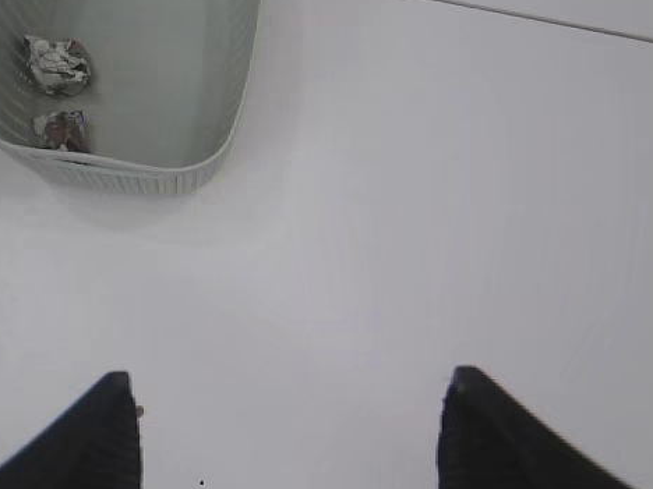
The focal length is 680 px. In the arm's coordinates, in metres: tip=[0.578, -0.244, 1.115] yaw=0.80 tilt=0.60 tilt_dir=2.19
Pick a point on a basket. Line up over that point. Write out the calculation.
Basket: at (112, 160)
Spot straight below the gripper: (217, 366)
Offset right in the image ≈ -0.060 m
Offset up in the image ≈ 0.110 m
Image right, in the arm's axes = (cos(yaw), sin(yaw)) = (cos(0.80), sin(0.80)) = (0.697, 0.717)
Image up, in the arm's axes = (-sin(yaw), cos(yaw)) = (-0.717, 0.697)
Move = offset right × image right + offset up × image up = -0.060 × (0.697, 0.717) + 0.110 × (-0.717, 0.697) = (-0.121, 0.034) m
New position = tip + move = (0.578, -0.244) + (-0.121, 0.034) = (0.457, -0.210) m
Distance to move = √((-0.121)² + 0.034²) = 0.126 m
Lined up before the move (within 0.02 m)? 0.126 ≥ 0.02, so no
